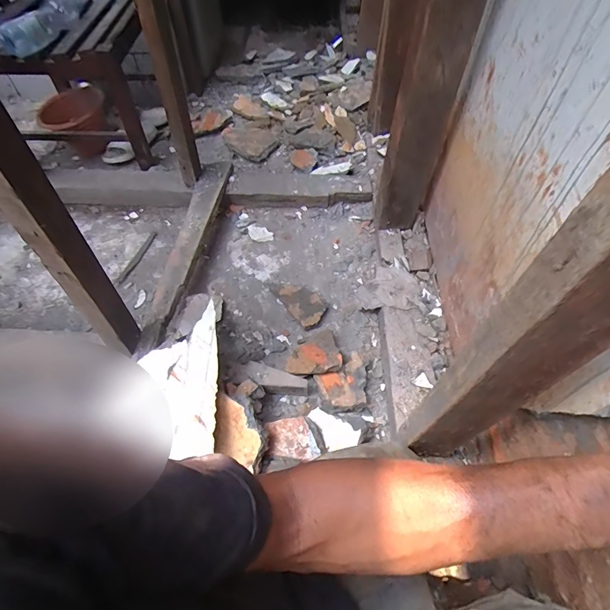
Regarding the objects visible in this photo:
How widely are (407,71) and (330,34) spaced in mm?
1548

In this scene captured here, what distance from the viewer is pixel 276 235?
4.210 feet

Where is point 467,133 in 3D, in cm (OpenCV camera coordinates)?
(38.5, -40.7, 92.1)

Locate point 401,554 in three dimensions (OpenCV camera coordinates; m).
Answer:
(0.073, 0.188, 0.293)

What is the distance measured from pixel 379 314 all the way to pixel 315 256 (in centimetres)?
31.4

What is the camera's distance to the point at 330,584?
0.45 meters

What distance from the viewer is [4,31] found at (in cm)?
111.6

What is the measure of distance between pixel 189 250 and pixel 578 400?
97.2 cm

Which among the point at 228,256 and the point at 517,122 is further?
the point at 228,256

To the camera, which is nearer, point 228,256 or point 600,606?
point 600,606

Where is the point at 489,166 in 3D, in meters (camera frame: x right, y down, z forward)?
(0.377, -0.284, 0.794)

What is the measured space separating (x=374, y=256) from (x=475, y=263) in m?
0.40

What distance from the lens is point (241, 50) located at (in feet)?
6.91

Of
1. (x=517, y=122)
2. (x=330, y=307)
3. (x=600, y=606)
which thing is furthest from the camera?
(x=330, y=307)

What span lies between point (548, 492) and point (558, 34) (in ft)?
2.14

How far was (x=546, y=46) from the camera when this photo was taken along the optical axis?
24.21 inches

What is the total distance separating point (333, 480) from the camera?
31.7 cm

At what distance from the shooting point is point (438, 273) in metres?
1.09

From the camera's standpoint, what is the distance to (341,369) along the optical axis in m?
0.97

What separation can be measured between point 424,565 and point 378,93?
58.11 inches

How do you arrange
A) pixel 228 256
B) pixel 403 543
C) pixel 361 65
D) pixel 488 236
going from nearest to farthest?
pixel 403 543 < pixel 488 236 < pixel 228 256 < pixel 361 65

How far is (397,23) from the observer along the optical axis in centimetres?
116.2

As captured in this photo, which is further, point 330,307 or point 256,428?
point 330,307
